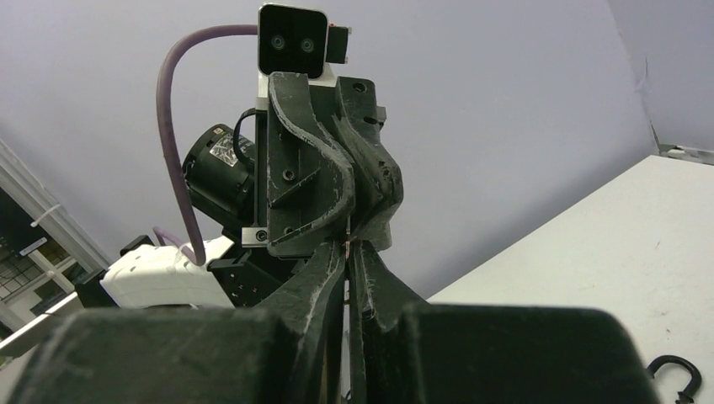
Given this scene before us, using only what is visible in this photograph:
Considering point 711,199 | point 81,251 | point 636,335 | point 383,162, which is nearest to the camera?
point 383,162

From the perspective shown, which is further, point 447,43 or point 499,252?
point 499,252

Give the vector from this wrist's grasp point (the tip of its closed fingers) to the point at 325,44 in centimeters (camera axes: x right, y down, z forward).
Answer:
(-1.5, -11.9, 8.3)

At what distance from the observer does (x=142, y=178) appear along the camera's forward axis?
2.093 feet

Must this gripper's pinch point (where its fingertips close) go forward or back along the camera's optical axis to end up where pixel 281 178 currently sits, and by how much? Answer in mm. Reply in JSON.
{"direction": "forward", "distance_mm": 36}

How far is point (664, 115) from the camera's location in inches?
27.72

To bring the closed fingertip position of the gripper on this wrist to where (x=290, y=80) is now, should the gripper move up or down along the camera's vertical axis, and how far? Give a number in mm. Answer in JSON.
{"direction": "up", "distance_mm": 85}

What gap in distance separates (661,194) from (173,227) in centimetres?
86.7

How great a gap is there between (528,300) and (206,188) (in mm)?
543

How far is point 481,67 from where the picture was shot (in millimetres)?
679

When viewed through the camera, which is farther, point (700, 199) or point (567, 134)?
point (567, 134)

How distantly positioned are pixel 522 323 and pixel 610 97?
87.2 centimetres

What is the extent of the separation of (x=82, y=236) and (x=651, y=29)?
105.0 cm

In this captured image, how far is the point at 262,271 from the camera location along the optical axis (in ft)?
0.959

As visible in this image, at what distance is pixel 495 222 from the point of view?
30.22 inches

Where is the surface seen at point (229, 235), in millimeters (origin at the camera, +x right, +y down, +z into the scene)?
(-103, 28, 301)

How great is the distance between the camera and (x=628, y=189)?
2.228 feet

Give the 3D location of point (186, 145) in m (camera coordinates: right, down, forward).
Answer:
(-0.288, -0.097, 0.626)

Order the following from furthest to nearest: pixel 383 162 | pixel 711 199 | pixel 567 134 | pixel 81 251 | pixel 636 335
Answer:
1. pixel 567 134
2. pixel 81 251
3. pixel 711 199
4. pixel 636 335
5. pixel 383 162

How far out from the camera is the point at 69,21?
1.857ft

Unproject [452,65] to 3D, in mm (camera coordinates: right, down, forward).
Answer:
(181, -251, 672)

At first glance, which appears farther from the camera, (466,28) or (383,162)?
(466,28)

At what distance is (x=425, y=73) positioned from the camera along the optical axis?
672 mm

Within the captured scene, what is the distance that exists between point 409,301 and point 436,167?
2.179ft

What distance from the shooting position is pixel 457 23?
65.3cm

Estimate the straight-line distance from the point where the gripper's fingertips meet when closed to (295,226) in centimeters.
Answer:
3.9

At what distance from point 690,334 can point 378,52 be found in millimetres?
595
